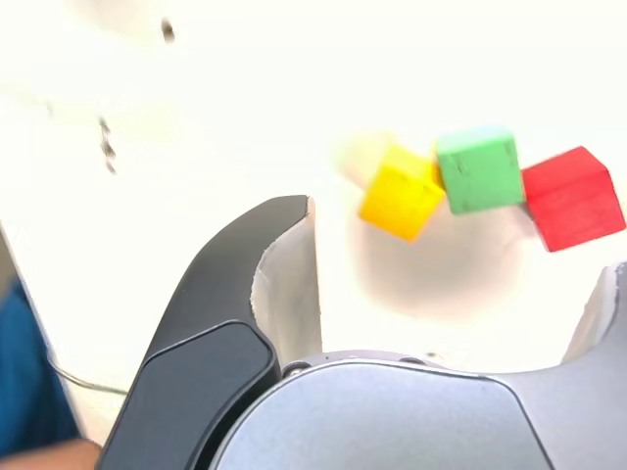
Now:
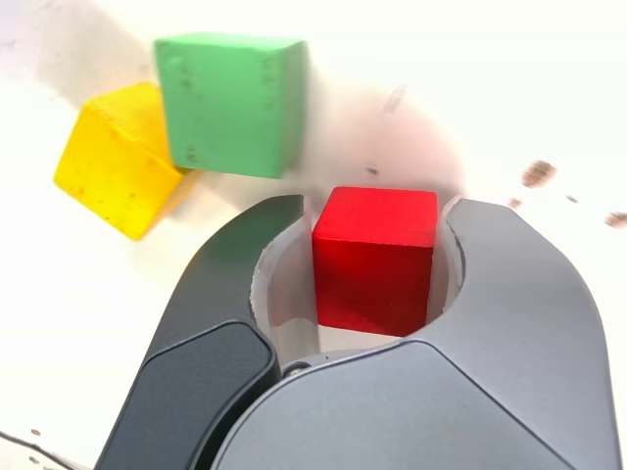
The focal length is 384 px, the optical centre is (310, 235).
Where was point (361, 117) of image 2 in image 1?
[542, 127]
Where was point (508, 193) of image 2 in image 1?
out of view
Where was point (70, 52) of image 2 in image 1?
[339, 141]
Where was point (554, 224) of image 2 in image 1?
out of view
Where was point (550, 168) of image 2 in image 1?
out of view
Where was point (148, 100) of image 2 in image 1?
[401, 155]
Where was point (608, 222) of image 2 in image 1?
out of view
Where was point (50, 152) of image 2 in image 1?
[322, 206]
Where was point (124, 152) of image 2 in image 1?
[408, 187]
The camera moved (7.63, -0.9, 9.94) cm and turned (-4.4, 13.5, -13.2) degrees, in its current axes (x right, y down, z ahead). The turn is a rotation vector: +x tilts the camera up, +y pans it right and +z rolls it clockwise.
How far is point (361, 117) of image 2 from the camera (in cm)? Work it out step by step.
In image 1: (542, 127)
Lens distortion: small
Without the rotation = (542, 127) rotated by (4.4, -13.5, 13.2) degrees = (455, 150)
Shift in x = 455 - 361 = 94 px
Pixels from centre = 455 - 310 = 145 px
Depth = (focal length * move right - pixels from centre * move ahead) / shift = (384 * 7.63 - 145 * 9.94) / 94 = (2929.92 - 1441.3) / 94 = 1488.62 / 94 = 15.8 cm
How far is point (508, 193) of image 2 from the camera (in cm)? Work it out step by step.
In image 1: out of view, so can't triangulate
Depth ~ 15.8 cm
